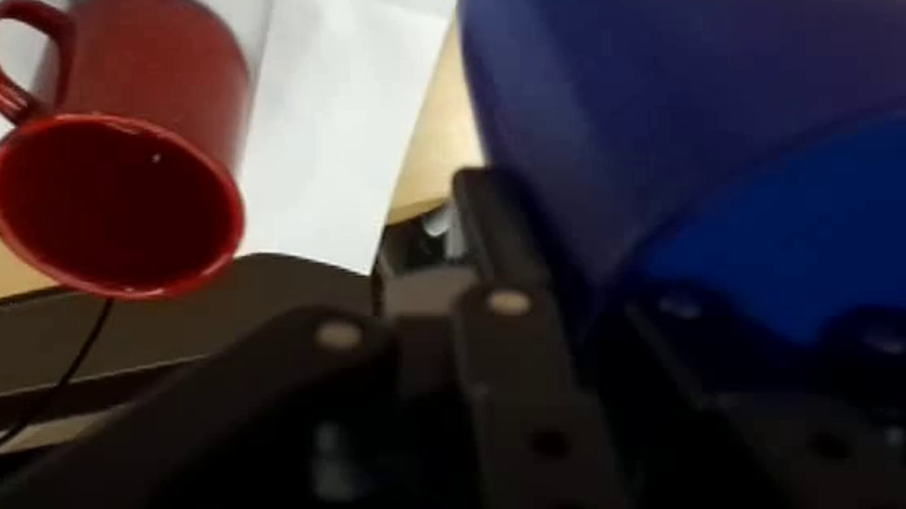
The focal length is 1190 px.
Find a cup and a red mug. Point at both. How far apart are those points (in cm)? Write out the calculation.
Cup: pixel (785, 135), depth ≈ 12.3 cm
Red mug: pixel (107, 175), depth ≈ 45.1 cm
Offset across the image ≈ 12.9 cm
Depth offset = 45.1 - 12.3 = 32.8 cm
Straight-line distance = √(offset across the image² + depth offset²) = √(12.9² + 32.8²) = 35.2 cm
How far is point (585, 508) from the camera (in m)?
0.089
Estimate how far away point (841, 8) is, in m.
0.140
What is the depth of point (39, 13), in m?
0.431
